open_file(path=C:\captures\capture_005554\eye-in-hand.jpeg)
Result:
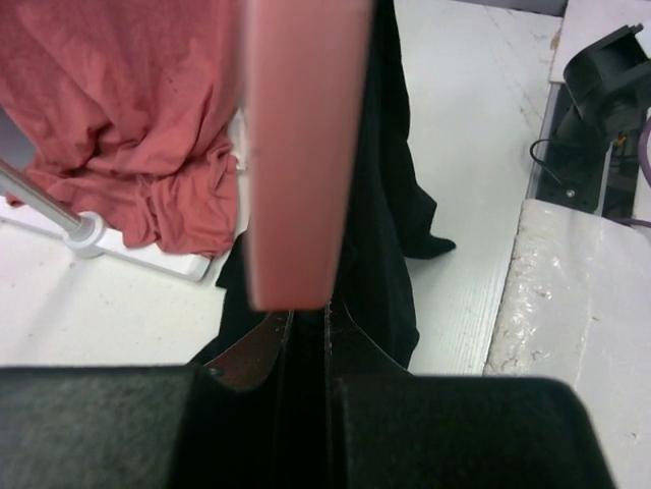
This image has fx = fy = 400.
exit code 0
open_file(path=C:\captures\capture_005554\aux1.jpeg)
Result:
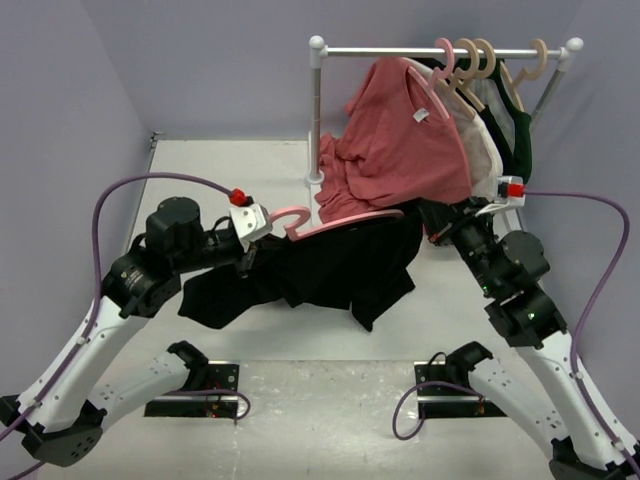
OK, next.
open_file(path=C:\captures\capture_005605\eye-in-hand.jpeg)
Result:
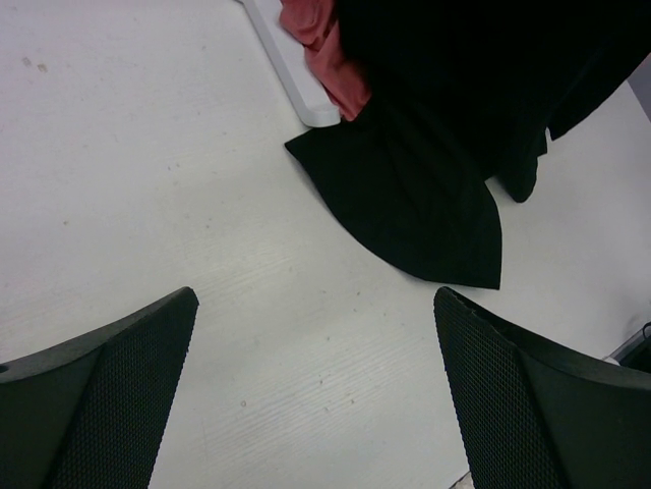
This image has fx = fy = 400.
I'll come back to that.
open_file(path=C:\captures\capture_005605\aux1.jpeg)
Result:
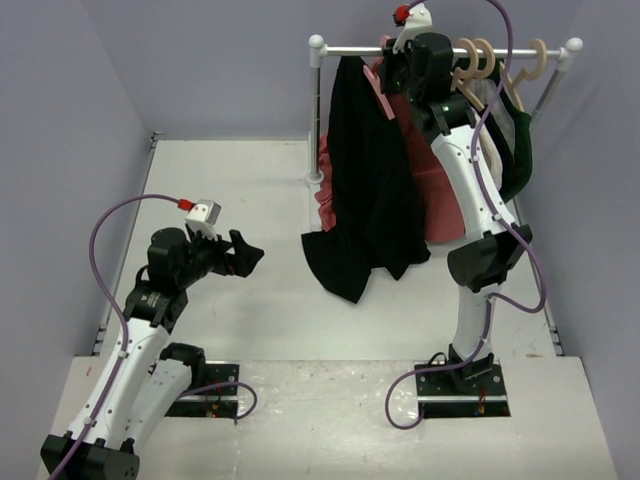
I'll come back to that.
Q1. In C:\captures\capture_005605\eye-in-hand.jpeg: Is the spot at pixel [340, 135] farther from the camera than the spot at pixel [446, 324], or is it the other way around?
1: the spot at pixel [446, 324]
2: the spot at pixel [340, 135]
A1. 2

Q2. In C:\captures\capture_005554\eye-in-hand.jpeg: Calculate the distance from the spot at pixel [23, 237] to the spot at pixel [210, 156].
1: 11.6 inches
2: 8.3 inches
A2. 1

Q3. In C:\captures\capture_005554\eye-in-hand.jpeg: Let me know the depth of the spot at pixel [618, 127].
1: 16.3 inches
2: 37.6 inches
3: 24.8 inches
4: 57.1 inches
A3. 1

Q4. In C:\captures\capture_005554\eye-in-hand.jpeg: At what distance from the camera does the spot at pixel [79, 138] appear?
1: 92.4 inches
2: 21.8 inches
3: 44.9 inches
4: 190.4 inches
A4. 2

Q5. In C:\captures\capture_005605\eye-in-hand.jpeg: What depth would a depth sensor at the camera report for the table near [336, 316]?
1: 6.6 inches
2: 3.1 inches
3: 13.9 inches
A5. 3

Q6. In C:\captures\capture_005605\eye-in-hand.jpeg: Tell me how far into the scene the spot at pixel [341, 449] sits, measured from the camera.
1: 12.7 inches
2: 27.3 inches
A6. 1

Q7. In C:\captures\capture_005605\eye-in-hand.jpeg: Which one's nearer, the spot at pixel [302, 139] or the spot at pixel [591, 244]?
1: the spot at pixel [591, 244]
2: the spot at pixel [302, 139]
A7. 2

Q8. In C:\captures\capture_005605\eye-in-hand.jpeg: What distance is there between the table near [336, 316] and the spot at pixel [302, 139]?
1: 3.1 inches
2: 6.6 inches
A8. 2

